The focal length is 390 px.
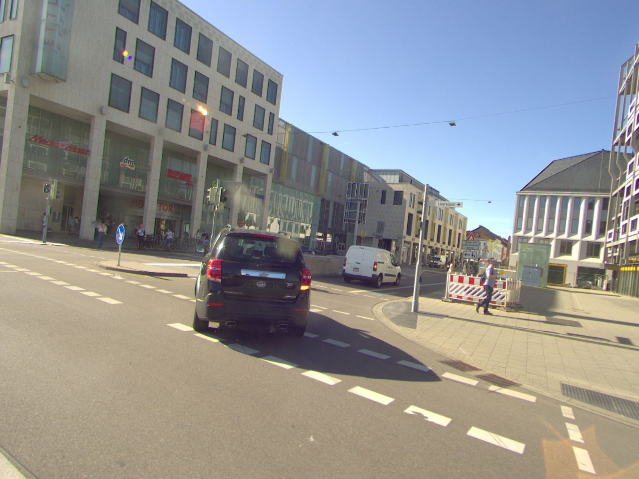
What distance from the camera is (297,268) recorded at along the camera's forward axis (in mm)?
5847

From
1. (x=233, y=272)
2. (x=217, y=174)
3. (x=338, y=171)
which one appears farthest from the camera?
(x=338, y=171)

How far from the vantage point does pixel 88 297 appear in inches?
308

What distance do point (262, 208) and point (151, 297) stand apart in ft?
130

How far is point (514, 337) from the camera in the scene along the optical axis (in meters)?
9.00

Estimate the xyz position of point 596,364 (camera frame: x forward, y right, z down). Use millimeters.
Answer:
(7175, 5211, 2264)

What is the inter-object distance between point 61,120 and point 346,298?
3047cm

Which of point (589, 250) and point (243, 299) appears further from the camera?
point (589, 250)

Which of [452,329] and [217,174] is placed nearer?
[452,329]

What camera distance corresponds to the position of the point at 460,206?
36.0 feet

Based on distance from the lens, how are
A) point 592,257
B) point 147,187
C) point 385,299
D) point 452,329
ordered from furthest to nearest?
point 592,257, point 147,187, point 385,299, point 452,329

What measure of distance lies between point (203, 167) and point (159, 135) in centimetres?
541

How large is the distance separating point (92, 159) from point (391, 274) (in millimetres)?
25053

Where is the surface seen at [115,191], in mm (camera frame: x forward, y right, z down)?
(36488, -18427, -4117)

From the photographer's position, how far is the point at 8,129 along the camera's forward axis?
1052 inches

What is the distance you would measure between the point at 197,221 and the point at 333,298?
2990 cm

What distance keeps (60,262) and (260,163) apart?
3512cm

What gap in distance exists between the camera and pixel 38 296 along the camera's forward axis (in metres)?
7.42

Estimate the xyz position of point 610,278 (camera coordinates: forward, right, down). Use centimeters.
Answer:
(5326, 4060, 519)

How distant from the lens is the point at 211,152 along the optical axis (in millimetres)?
40576

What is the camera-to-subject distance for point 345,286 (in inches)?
675

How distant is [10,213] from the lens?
2688 cm

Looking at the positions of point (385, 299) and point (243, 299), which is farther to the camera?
point (385, 299)
